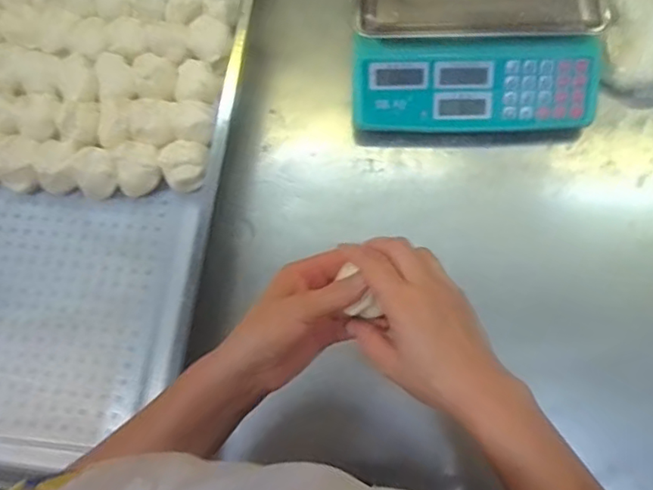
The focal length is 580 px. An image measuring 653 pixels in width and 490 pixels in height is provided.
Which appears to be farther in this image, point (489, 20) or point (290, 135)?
point (290, 135)

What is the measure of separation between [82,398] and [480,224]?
447 mm

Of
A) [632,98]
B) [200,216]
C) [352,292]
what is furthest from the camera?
[632,98]

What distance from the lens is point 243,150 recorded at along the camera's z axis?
665 mm

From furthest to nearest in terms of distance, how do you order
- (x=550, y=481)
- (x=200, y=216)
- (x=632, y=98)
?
(x=632, y=98)
(x=200, y=216)
(x=550, y=481)

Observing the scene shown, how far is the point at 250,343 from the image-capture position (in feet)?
1.365

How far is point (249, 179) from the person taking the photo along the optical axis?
662 mm

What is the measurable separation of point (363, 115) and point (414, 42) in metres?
0.096

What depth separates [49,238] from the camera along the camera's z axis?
62.7 centimetres

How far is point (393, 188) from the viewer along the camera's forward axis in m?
0.646

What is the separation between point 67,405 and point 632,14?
743 mm

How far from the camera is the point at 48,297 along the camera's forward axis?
613 millimetres

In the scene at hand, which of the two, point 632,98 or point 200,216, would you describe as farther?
point 632,98

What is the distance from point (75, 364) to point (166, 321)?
98 mm

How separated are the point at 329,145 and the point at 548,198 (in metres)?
0.257

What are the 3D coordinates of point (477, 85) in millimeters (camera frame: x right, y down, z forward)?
(167, -176, 619)

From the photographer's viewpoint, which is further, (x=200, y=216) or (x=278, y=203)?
(x=278, y=203)

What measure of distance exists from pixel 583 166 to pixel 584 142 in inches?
1.19

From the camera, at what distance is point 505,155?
0.645m

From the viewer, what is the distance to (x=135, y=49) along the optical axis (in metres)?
0.635

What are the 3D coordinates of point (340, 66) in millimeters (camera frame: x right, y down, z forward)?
(18, -222, 702)

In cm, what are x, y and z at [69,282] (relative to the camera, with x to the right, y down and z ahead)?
(-26.2, 3.6, 61.7)

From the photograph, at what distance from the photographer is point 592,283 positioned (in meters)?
0.643
